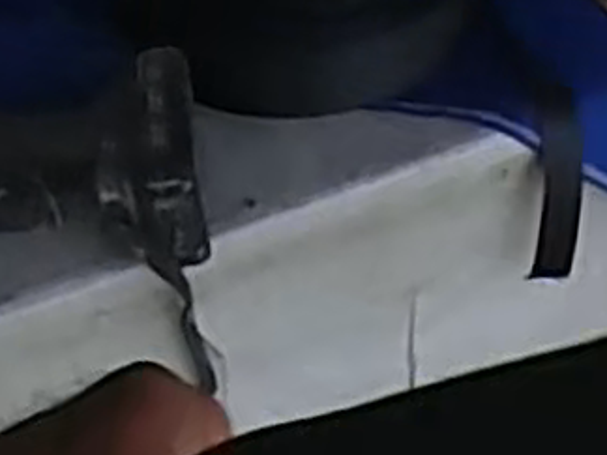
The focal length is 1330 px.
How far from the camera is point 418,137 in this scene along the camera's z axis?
2.570 ft

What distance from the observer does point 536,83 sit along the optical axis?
79.1 centimetres

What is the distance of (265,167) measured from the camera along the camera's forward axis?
2.458 feet

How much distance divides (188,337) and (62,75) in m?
0.173

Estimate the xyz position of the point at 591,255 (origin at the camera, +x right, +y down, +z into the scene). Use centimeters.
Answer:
(19.3, 1.8, 91.4)

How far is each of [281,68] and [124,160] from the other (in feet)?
0.526

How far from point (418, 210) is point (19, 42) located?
263mm

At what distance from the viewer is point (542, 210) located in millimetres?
827

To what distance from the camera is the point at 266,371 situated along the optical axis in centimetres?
81.4

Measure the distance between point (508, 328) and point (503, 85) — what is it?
184mm

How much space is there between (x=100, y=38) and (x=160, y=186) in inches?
6.40

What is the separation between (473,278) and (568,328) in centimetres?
11.1

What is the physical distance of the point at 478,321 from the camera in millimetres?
891

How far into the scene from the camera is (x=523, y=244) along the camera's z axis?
846 mm

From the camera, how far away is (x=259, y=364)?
0.808 meters

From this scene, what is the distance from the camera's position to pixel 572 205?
31.82 inches

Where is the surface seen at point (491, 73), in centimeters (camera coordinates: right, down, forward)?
(11.3, -9.3, 80.6)

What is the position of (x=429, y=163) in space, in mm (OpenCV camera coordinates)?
(73, -37, 775)
